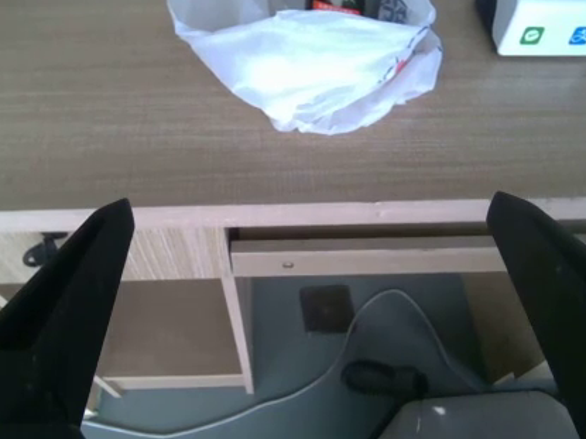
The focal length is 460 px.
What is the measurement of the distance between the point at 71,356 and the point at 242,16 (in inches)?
15.46

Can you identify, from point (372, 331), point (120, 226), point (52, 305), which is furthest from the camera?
point (372, 331)

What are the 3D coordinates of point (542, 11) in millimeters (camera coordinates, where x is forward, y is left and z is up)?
(414, -213, 177)

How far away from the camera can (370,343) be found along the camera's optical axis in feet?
3.160

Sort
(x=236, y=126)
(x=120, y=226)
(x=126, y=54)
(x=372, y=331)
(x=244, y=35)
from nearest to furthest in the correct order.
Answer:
(x=120, y=226) < (x=244, y=35) < (x=236, y=126) < (x=126, y=54) < (x=372, y=331)

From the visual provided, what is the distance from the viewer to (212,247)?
0.410m

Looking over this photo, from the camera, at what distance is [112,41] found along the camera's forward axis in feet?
1.438

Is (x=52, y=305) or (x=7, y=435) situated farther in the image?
(x=52, y=305)

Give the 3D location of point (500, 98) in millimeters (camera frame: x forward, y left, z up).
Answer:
(418, -180, 105)

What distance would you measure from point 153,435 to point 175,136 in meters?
0.694

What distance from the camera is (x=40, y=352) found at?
3.07 inches

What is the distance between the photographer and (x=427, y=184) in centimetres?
35.7

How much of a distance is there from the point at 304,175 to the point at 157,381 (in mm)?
641

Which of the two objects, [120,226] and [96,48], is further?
[96,48]

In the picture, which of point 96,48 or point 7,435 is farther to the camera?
point 96,48

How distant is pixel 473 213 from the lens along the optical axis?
35.9 cm

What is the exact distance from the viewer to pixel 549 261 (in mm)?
104

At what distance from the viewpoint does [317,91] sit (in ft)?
1.137

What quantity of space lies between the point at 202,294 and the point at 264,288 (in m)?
0.174

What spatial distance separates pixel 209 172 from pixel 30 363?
0.925 feet

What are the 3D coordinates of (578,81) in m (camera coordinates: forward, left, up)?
(0.436, -0.256, 0.124)

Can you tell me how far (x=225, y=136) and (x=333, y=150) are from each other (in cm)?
8.7

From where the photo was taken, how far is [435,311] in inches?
39.79
